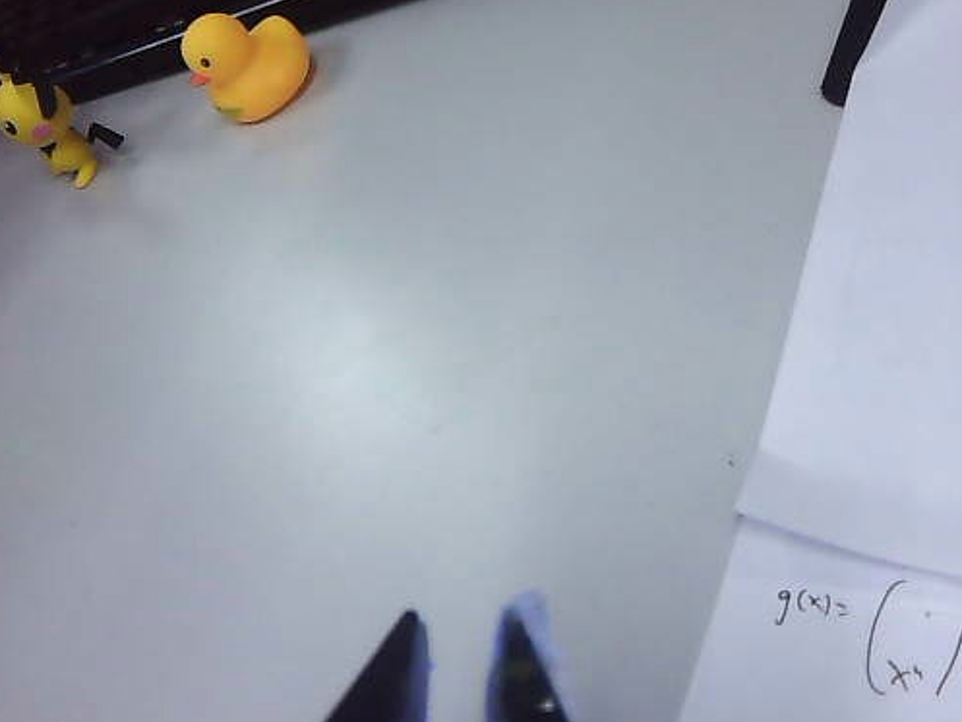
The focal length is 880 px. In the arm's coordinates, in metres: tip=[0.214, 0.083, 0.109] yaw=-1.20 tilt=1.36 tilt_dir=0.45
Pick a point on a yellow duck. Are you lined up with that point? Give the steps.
Yellow duck: pixel (250, 60)
Where the gripper would land if lowered straight down: below the picture
Error right in the picture ~ -0.141 m
Error up in the picture ~ 0.277 m
Picture right, in the arm's axes = (cos(yaw), sin(yaw)) = (cos(-1.20), sin(-1.20)) = (0.362, -0.932)
Picture up, in the arm's axes = (-sin(yaw), cos(yaw)) = (0.932, 0.362)
Move = error right * picture right + error up * picture up = -0.141 * (0.362, -0.932) + 0.277 * (0.932, 0.362) = (0.207, 0.232) m
New position = tip + move = (0.214, 0.083) + (0.207, 0.232) = (0.421, 0.315) m
Length of the move = sqrt(0.207**2 + 0.232**2) = 0.311 m
Lined up (within 0.02 m)? 0.311 >= 0.02, so no
